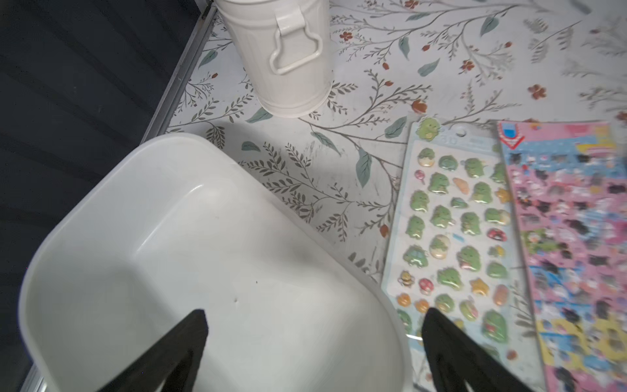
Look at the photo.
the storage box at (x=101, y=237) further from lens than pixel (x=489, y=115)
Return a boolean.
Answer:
False
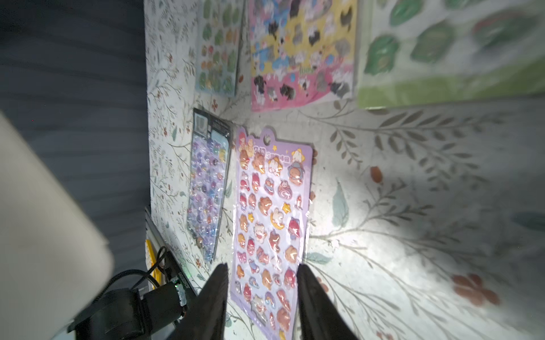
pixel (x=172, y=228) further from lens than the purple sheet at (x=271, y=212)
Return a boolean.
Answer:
True
